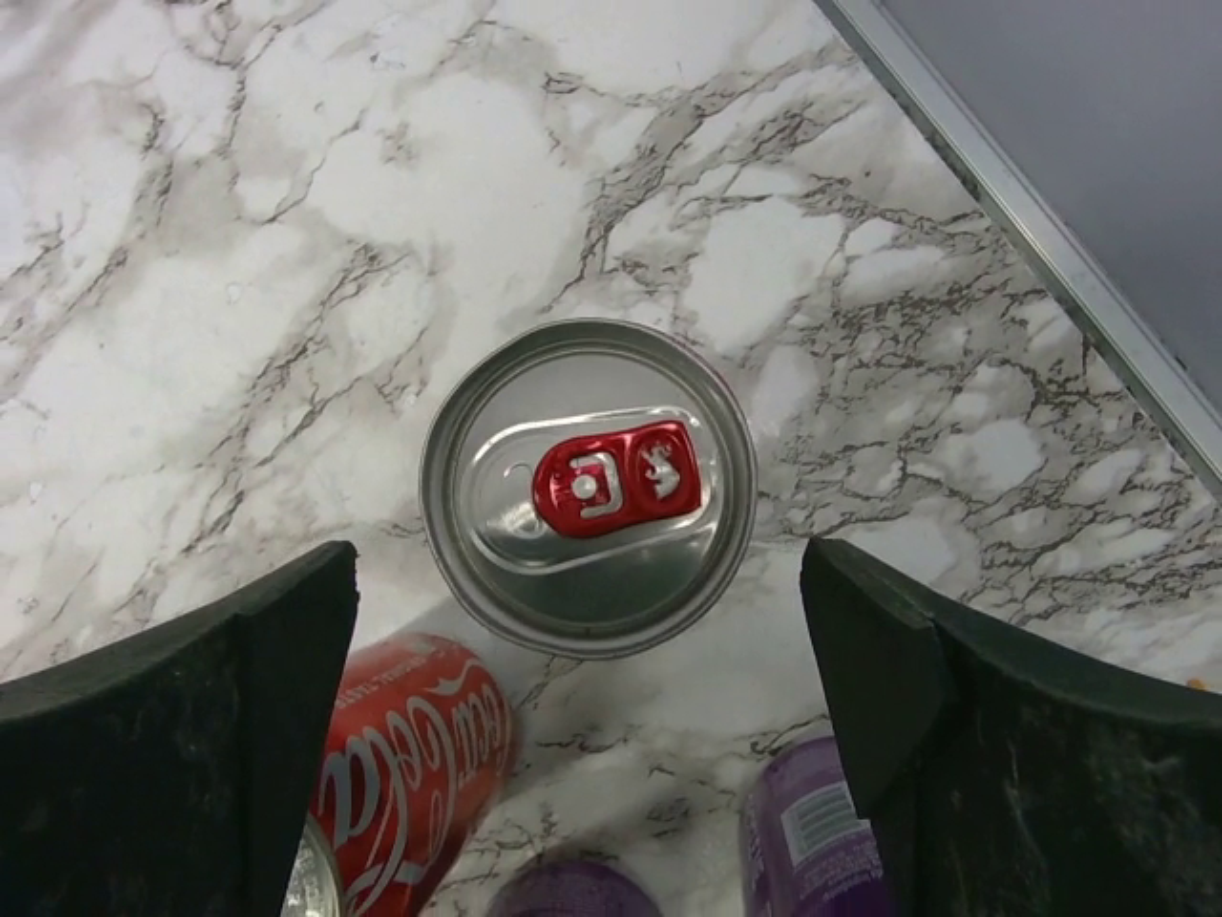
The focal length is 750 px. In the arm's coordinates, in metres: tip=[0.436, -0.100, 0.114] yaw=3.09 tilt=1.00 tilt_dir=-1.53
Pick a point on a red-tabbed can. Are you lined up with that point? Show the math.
Red-tabbed can: at (589, 482)
Going straight down, the gripper lands at: (580, 554)
Offset right in the picture ≈ 0.008 m
Offset up in the picture ≈ 0.010 m
Picture right, in the arm's axes = (cos(yaw), sin(yaw)) = (cos(3.09), sin(3.09)) = (-0.999, 0.052)
Picture up, in the arm's axes = (-sin(yaw), cos(yaw)) = (-0.052, -0.999)
Move = offset right × picture right + offset up × picture up = 0.008 × (-0.999, 0.052) + 0.010 × (-0.052, -0.999) = (-0.009, -0.010) m
Goal = tip + move = (0.436, -0.100) + (-0.009, -0.010) = (0.427, -0.110) m
Distance to move = √((-0.009)² + (-0.010)²) = 0.013 m
Lined up (within 0.02 m)? 0.013 < 0.02, so yes
